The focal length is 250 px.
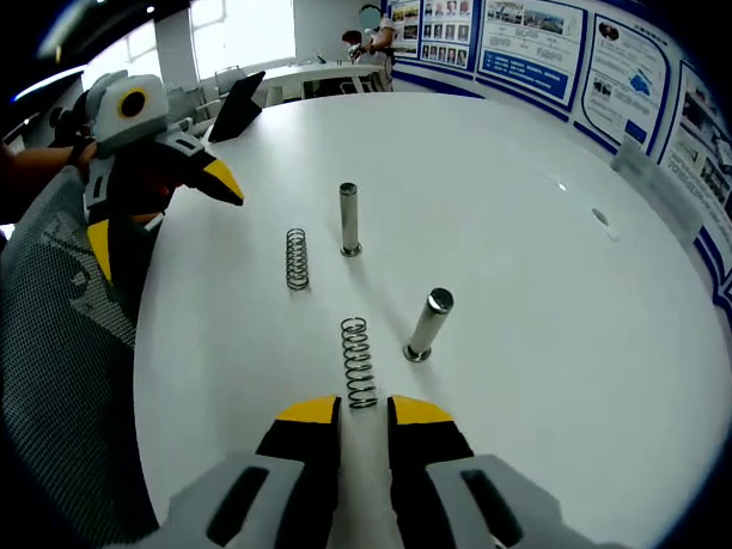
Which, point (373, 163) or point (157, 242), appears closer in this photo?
point (157, 242)

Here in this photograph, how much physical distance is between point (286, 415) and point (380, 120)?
48.9 centimetres

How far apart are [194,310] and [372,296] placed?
137mm

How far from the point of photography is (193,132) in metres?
1.55

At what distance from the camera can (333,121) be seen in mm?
415

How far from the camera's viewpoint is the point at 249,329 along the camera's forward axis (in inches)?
6.03

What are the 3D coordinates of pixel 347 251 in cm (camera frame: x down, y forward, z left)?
(-1.7, 19.4, 1.4)

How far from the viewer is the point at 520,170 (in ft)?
1.03

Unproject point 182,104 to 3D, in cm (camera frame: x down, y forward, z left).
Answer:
(-170.1, 156.5, 182.1)

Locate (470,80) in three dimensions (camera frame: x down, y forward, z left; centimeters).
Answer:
(-214.6, 199.7, -115.2)

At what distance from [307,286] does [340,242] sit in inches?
1.92

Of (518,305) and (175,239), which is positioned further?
(175,239)

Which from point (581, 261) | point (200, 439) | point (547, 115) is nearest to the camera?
point (200, 439)

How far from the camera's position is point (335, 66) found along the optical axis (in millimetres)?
1645

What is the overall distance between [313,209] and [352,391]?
16.8cm

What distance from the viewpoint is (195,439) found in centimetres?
10.2

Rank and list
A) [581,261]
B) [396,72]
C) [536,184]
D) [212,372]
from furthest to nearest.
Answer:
[396,72] > [536,184] > [581,261] > [212,372]

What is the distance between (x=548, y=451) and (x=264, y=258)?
251 mm

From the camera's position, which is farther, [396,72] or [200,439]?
[396,72]

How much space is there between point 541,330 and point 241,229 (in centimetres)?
27.1

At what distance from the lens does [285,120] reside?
445 mm

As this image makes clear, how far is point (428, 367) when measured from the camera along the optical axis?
5.47 inches

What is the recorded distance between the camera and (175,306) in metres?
0.16
